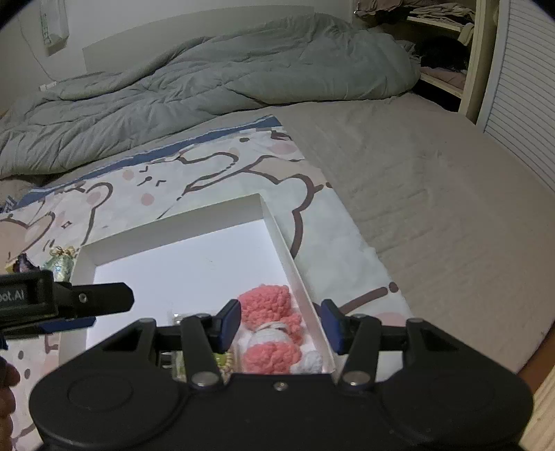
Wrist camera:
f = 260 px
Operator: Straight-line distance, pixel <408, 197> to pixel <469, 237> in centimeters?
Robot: 14.3 centimeters
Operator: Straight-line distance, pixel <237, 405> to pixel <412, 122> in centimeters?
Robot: 84.2 centimeters
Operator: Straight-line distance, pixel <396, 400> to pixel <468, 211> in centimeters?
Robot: 51.2 centimeters
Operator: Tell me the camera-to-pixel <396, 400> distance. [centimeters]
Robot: 4.5 centimeters
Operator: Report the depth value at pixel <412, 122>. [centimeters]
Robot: 66.5 centimeters
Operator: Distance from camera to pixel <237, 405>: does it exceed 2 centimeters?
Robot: yes
